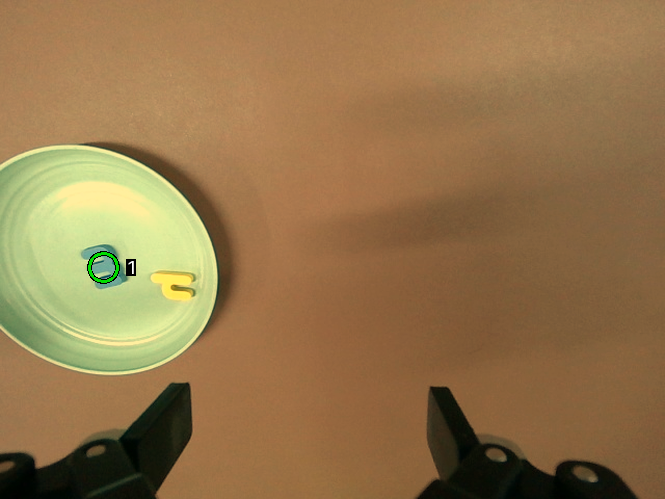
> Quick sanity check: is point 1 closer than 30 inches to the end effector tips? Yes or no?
Yes.
